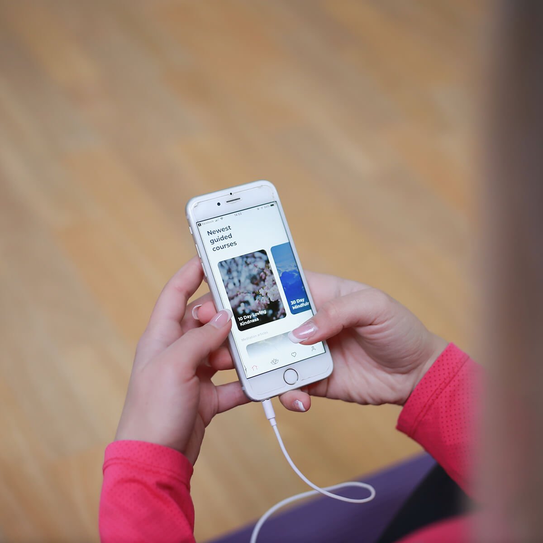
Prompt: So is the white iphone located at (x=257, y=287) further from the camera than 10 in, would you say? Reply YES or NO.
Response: YES

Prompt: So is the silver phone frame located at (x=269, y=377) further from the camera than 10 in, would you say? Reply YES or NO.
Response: YES

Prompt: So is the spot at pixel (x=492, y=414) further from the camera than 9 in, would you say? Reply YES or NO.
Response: YES

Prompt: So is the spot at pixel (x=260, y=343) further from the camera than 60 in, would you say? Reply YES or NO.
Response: NO

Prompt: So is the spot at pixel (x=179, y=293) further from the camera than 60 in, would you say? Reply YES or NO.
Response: NO

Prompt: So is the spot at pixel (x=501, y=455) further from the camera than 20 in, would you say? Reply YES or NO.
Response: NO

